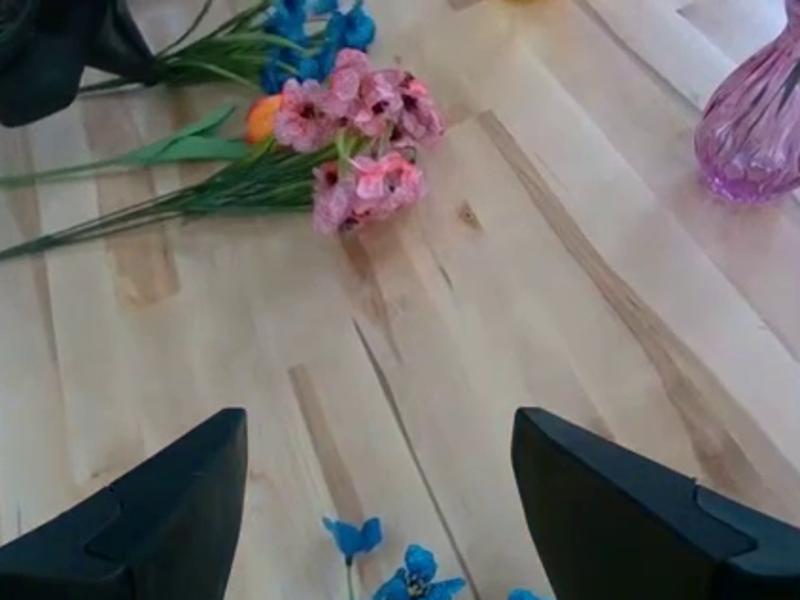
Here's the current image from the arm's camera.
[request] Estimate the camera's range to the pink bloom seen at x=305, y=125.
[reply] Approximately 12.6 in.
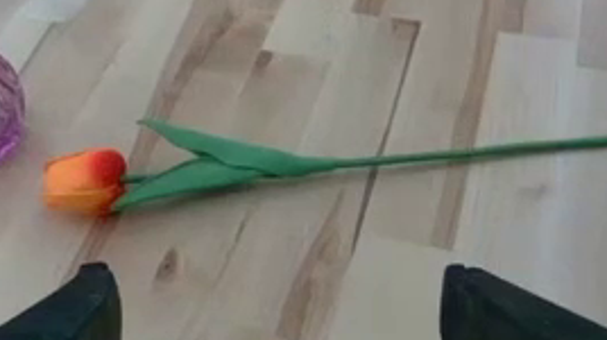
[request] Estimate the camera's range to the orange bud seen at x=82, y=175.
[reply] Approximately 14.5 in.
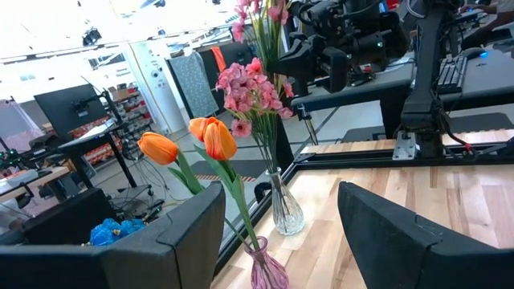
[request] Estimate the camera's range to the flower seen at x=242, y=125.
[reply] Approximately 16.4 in.
